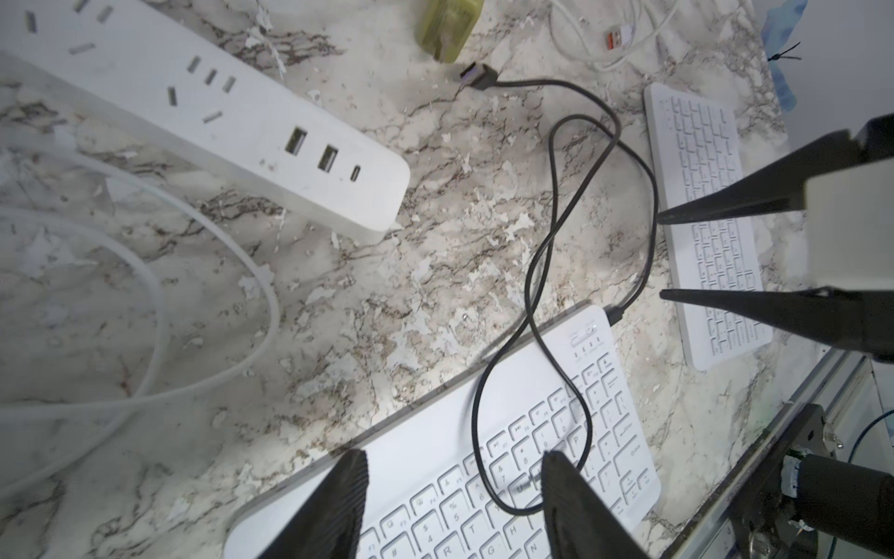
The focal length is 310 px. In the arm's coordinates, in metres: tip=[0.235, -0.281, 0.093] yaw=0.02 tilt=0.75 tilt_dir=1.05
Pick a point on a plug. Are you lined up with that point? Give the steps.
Plug: at (614, 315)
Spot straight below the gripper: (385, 407)
Offset right in the picture ~ 0.175 m
Offset up in the picture ~ 0.049 m
Picture right, in the arm's axes = (cos(yaw), sin(yaw)) = (cos(0.02), sin(0.02)) = (1.000, 0.020)
Picture up, in the arm's axes = (-sin(yaw), cos(yaw)) = (-0.020, 1.000)
Move = offset right * picture right + offset up * picture up = 0.175 * (1.000, 0.020) + 0.049 * (-0.020, 1.000) = (0.174, 0.053) m
New position = tip + move = (0.235, -0.281) + (0.174, 0.053) = (0.409, -0.228) m
Length of the move = sqrt(0.174**2 + 0.053**2) = 0.182 m
Lined up (within 0.02 m)? 0.182 >= 0.02, so no
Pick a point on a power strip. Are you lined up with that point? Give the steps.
Power strip: at (218, 120)
Spot straight below the gripper: (385, 407)
Offset right in the picture ~ -0.080 m
Offset up in the picture ~ 0.118 m
Picture right, in the arm's axes = (cos(yaw), sin(yaw)) = (cos(0.02), sin(0.02)) = (1.000, 0.020)
Picture up, in the arm's axes = (-sin(yaw), cos(yaw)) = (-0.020, 1.000)
Move = offset right * picture right + offset up * picture up = -0.080 * (1.000, 0.020) + 0.118 * (-0.020, 1.000) = (-0.082, 0.116) m
New position = tip + move = (0.235, -0.281) + (-0.082, 0.116) = (0.153, -0.165) m
Length of the move = sqrt((-0.082)**2 + 0.116**2) = 0.142 m
Lined up (within 0.02 m)? 0.142 >= 0.02, so no
